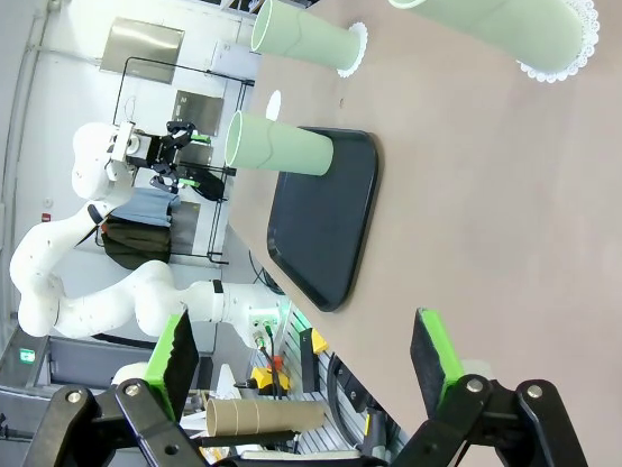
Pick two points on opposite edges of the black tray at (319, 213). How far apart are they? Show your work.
True span ≈ 26.5 cm
Edges: (303, 291), (339, 129)
Span in pixels = sqrt((339 - 303)^2 + (291 - 129)^2) = 166 px
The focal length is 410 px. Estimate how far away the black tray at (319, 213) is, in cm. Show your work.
Depth = focal length * true span / span in pixels = 410 * 26.5 / 166 = 65.5 cm
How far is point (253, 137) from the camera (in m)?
0.576
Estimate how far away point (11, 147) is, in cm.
337.8
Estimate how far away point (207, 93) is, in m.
4.197
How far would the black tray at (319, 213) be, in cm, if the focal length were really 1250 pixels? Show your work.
Depth = focal length * true span / span in pixels = 1250 * 26.5 / 166 = 199.5 cm
